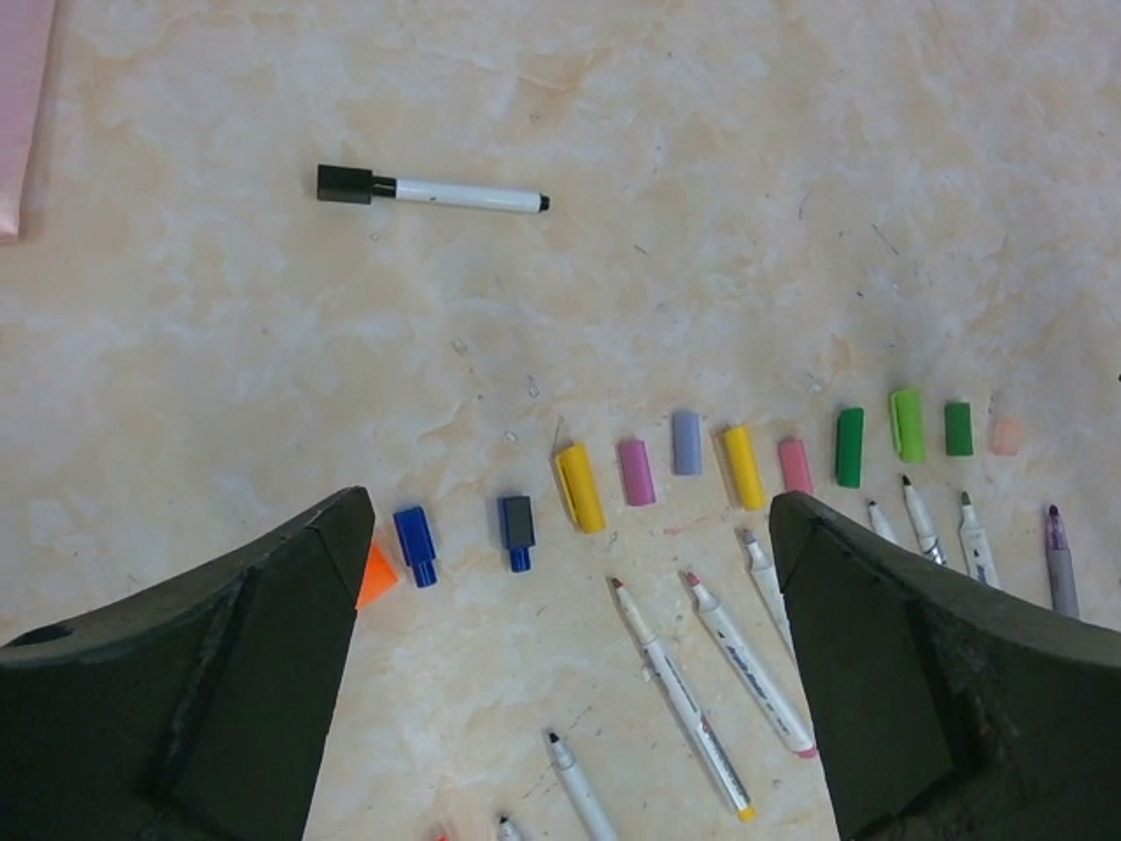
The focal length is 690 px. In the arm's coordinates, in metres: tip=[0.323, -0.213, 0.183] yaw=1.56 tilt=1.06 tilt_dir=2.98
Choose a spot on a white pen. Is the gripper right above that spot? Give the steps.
White pen: pixel (783, 717)
Going straight down, the gripper lands at: (479, 524)
Gap right in the picture ~ 0.152 m
Gap up in the picture ~ -0.092 m
Picture right, in the arm's axes = (cos(yaw), sin(yaw)) = (cos(1.56), sin(1.56)) = (0.011, 1.000)
Picture up, in the arm's axes = (-sin(yaw), cos(yaw)) = (-1.000, 0.011)
Move = gap right * picture right + gap up * picture up = 0.152 * (0.011, 1.000) + (-0.092) * (-1.000, 0.011) = (0.094, 0.151) m
Target = tip + move = (0.323, -0.213) + (0.094, 0.151) = (0.417, -0.062) m
Length of the move = sqrt(0.094**2 + 0.151**2) = 0.178 m
Lined up (within 0.02 m)? 0.178 >= 0.02, so no
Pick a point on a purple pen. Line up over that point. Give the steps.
Purple pen: pixel (1060, 573)
Going straight down, the gripper lands at: (479, 524)
Gap right in the picture ~ 0.340 m
Gap up in the picture ~ -0.026 m
Picture right, in the arm's axes = (cos(yaw), sin(yaw)) = (cos(1.56), sin(1.56)) = (0.011, 1.000)
Picture up, in the arm's axes = (-sin(yaw), cos(yaw)) = (-1.000, 0.011)
Move = gap right * picture right + gap up * picture up = 0.340 * (0.011, 1.000) + (-0.026) * (-1.000, 0.011) = (0.030, 0.340) m
Target = tip + move = (0.323, -0.213) + (0.030, 0.340) = (0.353, 0.127) m
Length of the move = sqrt(0.030**2 + 0.340**2) = 0.341 m
Lined up before the move (within 0.02 m)? 0.341 >= 0.02, so no
